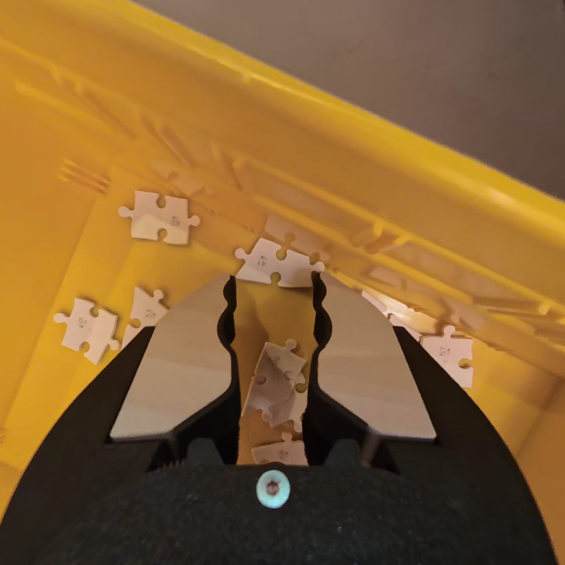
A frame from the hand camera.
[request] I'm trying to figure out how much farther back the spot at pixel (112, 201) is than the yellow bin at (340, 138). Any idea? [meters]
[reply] roughly 0.097 metres
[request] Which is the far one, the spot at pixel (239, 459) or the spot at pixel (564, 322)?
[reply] the spot at pixel (239, 459)
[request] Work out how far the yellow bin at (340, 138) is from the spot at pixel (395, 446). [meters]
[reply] roughly 0.063 metres
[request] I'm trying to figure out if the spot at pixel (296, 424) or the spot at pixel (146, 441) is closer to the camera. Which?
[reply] the spot at pixel (146, 441)
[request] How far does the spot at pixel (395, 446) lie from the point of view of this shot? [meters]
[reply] roughly 0.058 metres
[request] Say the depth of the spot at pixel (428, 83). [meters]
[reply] roughly 0.146 metres
